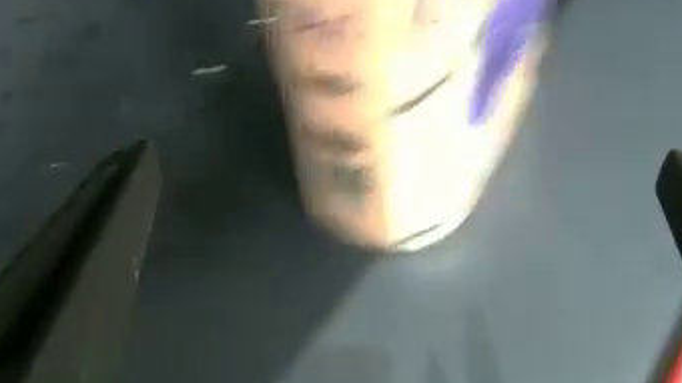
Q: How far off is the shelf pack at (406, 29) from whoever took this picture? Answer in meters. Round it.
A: 0.20 meters
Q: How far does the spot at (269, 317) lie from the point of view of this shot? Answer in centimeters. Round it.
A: 31 centimeters
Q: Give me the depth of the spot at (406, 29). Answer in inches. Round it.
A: 8 inches
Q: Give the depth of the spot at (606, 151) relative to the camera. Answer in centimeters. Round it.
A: 33 centimeters
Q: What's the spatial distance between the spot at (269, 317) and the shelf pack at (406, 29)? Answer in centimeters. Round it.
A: 17 centimeters
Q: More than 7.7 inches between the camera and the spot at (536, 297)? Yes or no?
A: yes
